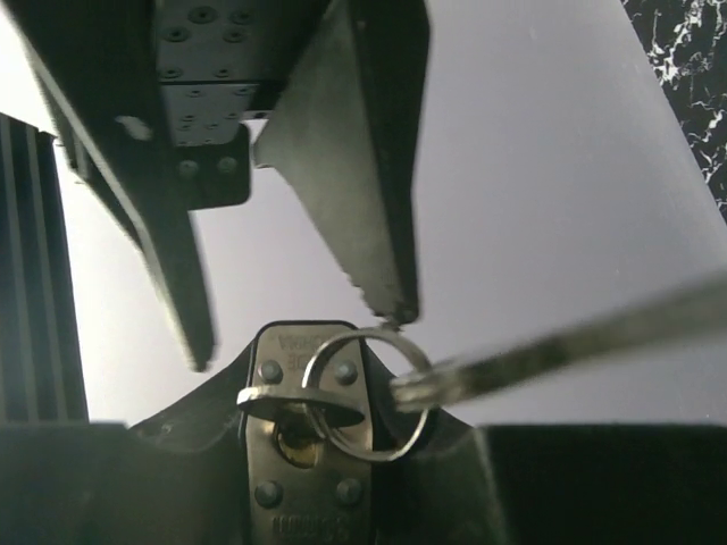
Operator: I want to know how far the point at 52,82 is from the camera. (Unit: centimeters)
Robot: Approximately 8.1 centimeters.
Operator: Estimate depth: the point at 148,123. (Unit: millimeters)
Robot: Approximately 89 millimeters.
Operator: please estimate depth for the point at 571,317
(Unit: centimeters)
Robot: Approximately 66.4 centimeters.
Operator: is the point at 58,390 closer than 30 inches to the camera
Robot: No.
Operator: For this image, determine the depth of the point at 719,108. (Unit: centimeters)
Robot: Approximately 56.2 centimeters.
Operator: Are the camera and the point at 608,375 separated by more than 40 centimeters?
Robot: Yes.
